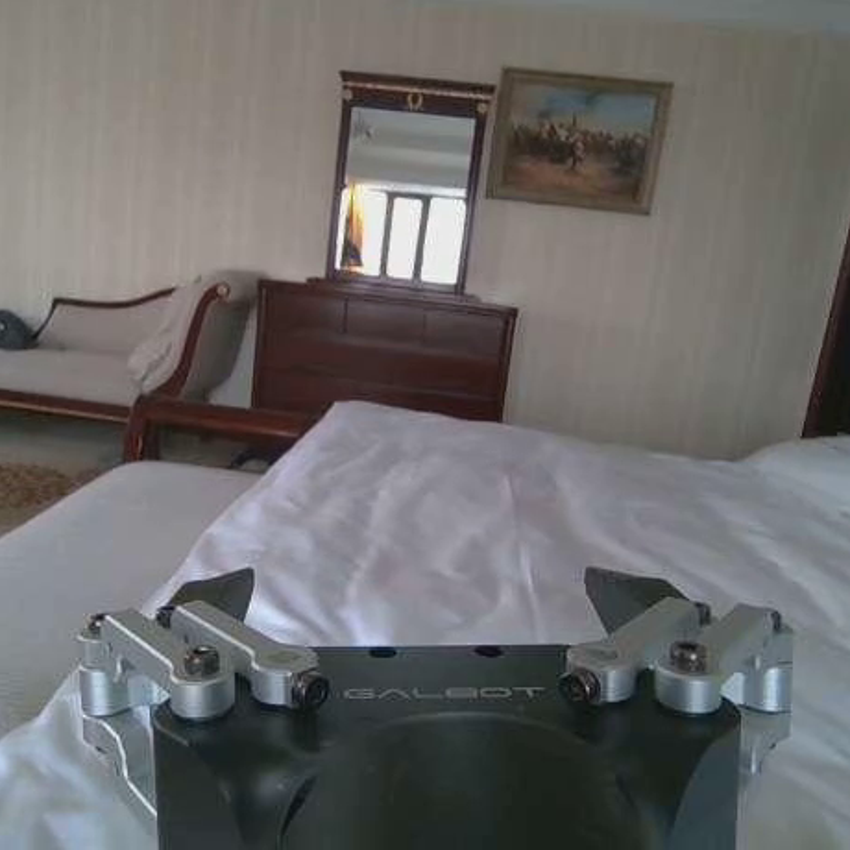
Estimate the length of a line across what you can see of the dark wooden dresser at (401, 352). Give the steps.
Physical size ~ 113.2 cm
Edge pixels: (258, 343), (508, 360)
Apparent size = sqrt((508 - 258)**2 + (360 - 343)**2) = 251 px
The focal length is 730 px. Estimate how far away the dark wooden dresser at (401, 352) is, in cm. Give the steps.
Depth = focal length * physical size / apparent size = 730 * 113.2 / 251 = 329.2 cm
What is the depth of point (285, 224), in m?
3.667
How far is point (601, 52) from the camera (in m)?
3.427
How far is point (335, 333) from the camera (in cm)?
328.7
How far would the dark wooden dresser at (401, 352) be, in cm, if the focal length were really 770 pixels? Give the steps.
Depth = focal length * physical size / apparent size = 770 * 113.2 / 251 = 347.3 cm
